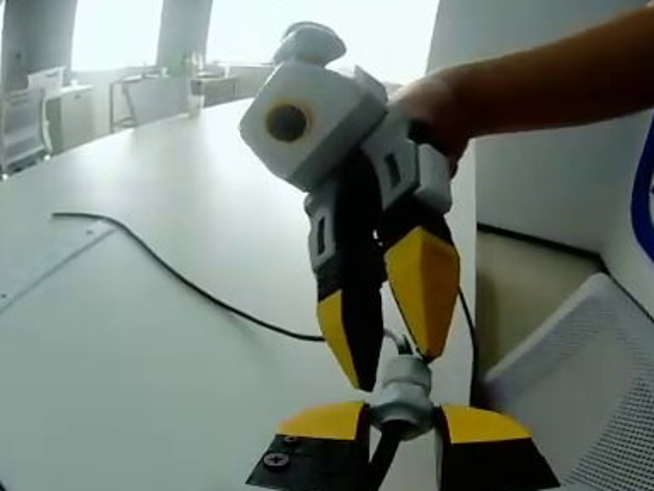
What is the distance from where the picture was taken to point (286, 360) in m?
0.350

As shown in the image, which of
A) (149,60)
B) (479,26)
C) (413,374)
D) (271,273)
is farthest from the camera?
(149,60)

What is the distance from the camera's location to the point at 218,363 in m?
0.338

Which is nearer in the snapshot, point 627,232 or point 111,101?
point 627,232

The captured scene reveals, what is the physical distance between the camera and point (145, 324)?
37.1 cm

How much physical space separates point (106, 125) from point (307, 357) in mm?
3772

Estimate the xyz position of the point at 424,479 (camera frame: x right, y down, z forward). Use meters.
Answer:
(0.069, 0.189, 0.238)

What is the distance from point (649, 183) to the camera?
1387 millimetres

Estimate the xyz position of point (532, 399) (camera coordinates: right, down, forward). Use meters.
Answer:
(0.182, 0.146, 0.271)

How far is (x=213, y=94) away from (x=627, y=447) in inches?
118.81

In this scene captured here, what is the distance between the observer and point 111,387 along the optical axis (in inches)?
11.38

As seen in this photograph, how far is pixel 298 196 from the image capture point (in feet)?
2.311

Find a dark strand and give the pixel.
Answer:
(375, 469)

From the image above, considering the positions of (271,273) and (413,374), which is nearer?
(413,374)

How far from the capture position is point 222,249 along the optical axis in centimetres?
52.1

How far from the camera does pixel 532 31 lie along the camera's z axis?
1677 mm

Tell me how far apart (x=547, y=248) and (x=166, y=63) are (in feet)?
12.215

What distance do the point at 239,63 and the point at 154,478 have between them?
9.788 feet

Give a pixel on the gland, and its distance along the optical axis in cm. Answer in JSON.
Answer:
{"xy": [399, 389], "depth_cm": 11.1}
